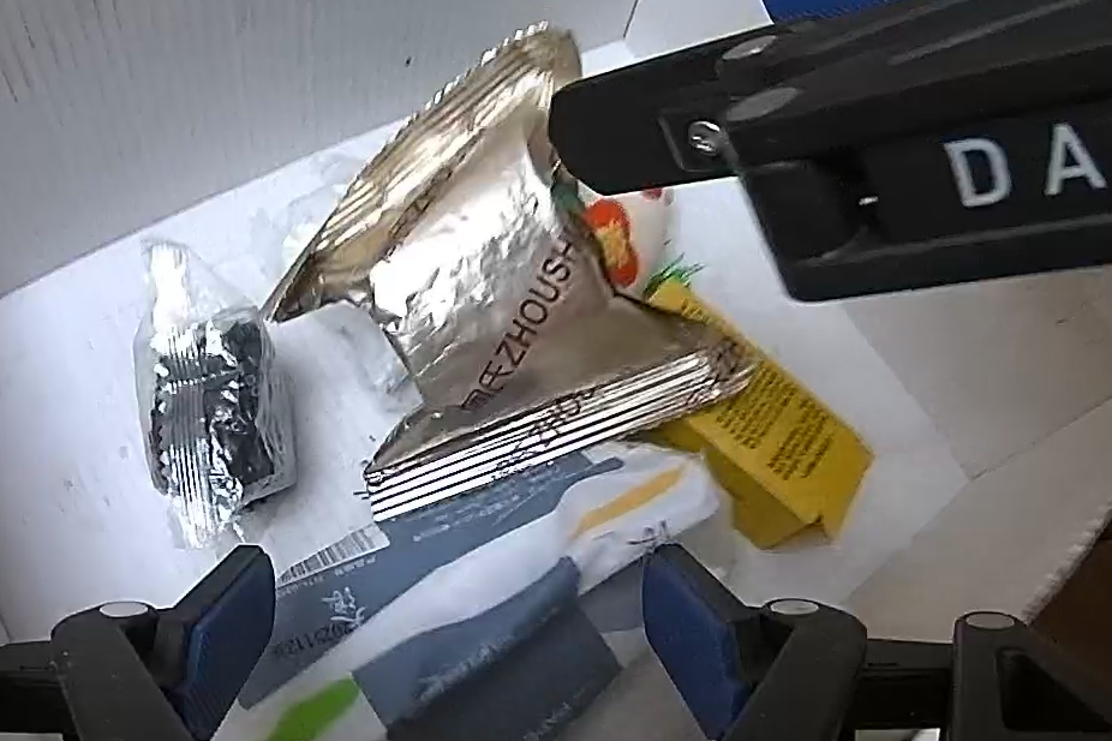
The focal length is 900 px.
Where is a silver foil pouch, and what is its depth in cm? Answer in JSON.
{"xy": [459, 239], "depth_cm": 19.2}
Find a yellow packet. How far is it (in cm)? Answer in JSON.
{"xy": [772, 446], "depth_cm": 21.9}
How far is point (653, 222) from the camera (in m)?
0.24
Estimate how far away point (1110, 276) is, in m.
0.18
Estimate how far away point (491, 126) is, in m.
0.20
